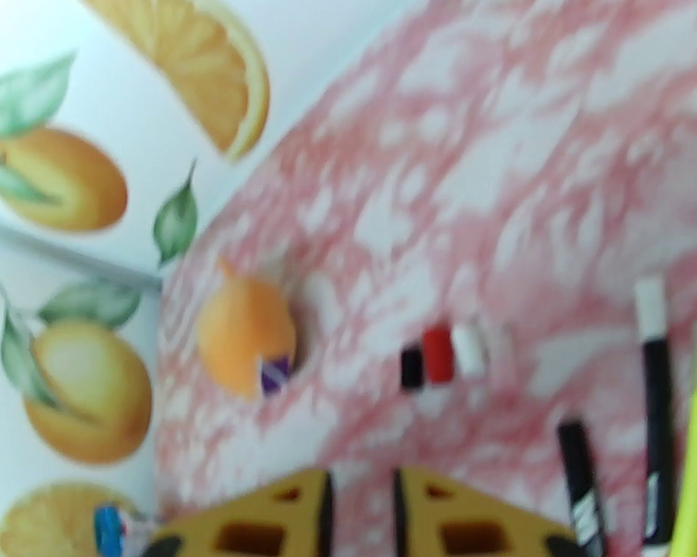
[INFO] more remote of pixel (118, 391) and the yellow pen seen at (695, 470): pixel (118, 391)
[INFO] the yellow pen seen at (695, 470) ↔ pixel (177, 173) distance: 74.2 cm
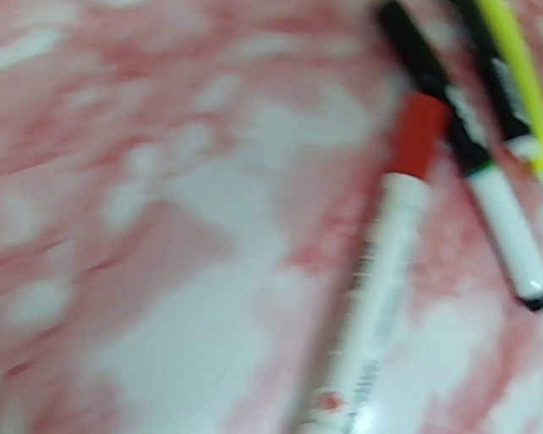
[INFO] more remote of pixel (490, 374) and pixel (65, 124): pixel (490, 374)
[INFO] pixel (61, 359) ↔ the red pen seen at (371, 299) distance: 9.8 cm
